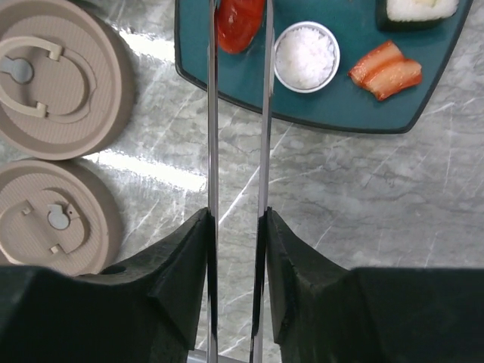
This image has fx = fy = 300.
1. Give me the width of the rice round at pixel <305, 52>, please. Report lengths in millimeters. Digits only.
37
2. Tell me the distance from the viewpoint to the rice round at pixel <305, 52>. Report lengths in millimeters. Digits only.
184
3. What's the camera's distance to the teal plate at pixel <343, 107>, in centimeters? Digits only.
20.5
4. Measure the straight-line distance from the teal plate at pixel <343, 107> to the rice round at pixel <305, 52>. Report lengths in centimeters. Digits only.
4.7
